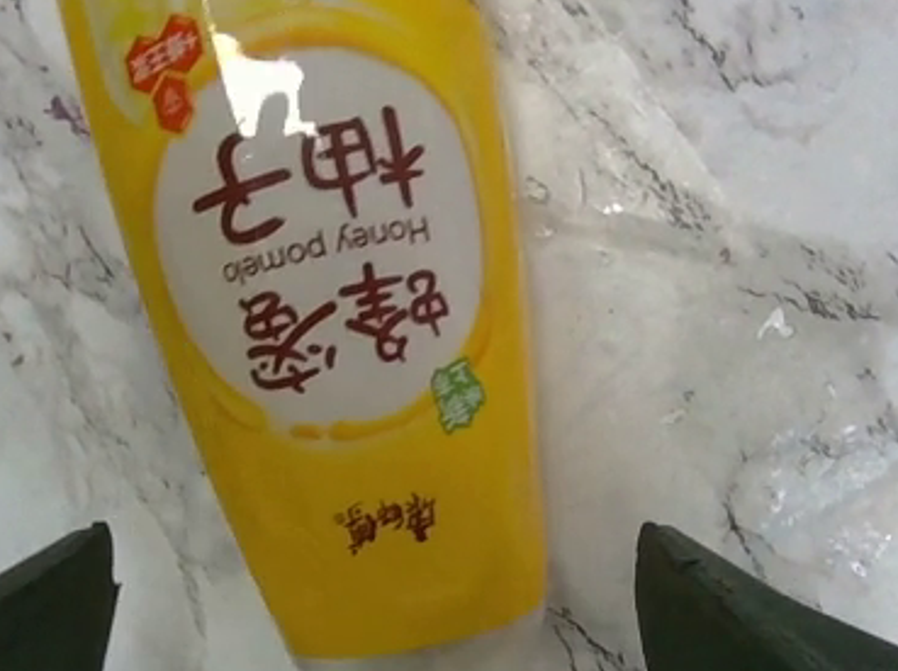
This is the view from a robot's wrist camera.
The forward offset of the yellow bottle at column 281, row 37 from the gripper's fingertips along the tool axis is 5 centimetres.
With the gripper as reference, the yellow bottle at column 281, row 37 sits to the left.
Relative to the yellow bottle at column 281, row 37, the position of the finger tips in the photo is lower.
